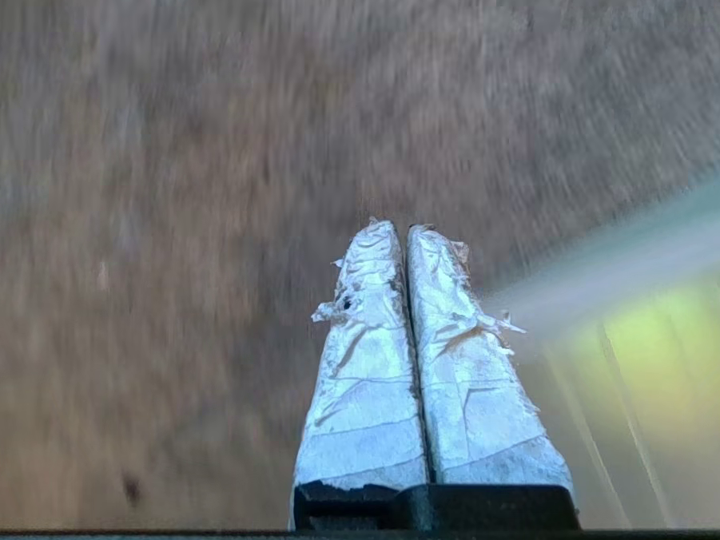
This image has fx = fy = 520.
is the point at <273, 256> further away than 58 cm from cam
No.
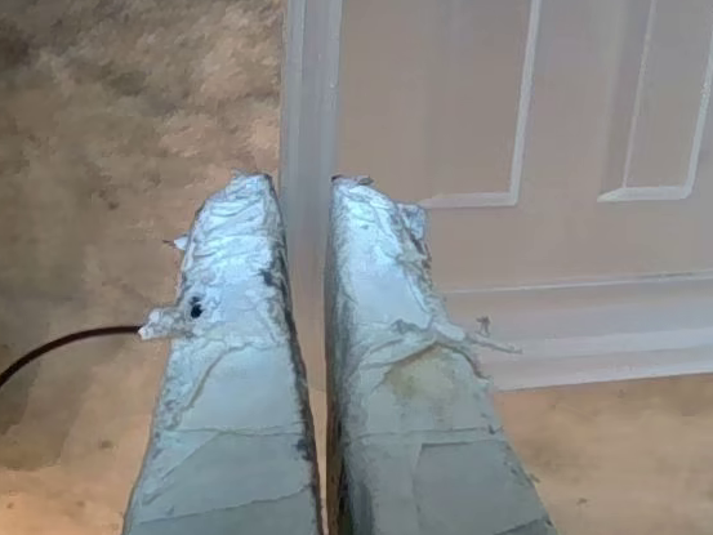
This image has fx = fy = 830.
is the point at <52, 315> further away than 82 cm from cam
No.
